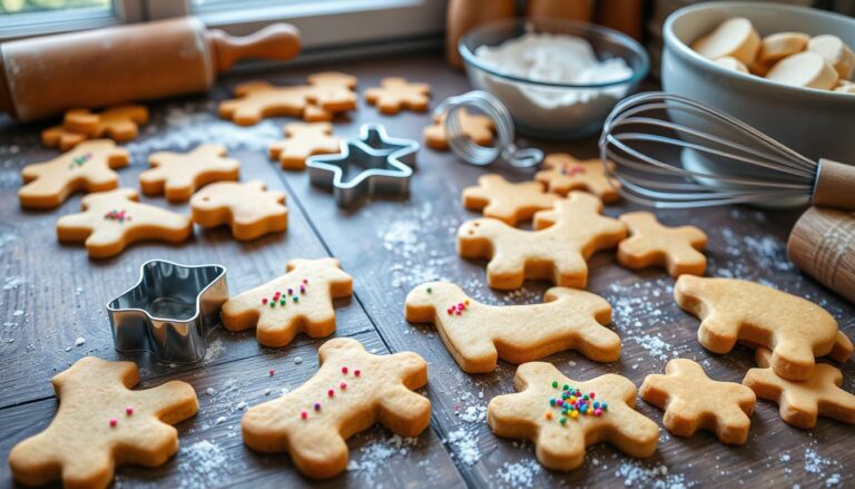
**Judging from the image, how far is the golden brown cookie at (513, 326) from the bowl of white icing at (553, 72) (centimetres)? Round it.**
29

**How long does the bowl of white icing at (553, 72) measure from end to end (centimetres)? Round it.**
13

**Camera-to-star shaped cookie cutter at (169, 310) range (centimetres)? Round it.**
67

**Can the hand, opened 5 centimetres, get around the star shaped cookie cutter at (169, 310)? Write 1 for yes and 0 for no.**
0

